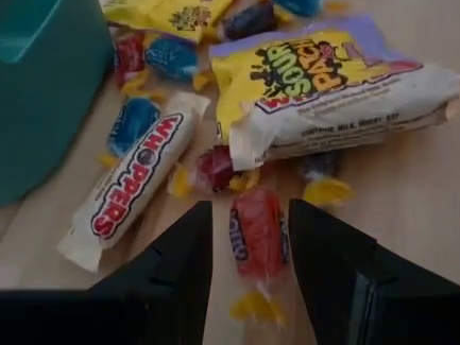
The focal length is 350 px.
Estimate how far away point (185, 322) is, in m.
0.064
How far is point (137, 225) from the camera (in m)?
0.138
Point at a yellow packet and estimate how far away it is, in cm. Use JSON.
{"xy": [173, 1], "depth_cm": 20.5}
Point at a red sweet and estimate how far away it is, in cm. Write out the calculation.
Pixel: (258, 237)
Opposite edges: (247, 191), (269, 278)
Apparent size = √((269 - 247)² + (278 - 191)²) = 90 px
Physical size ≈ 3.0 cm
Depth = focal length · physical size / apparent size = 350 · 3.0 / 90 = 11.7 cm
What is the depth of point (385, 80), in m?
0.114
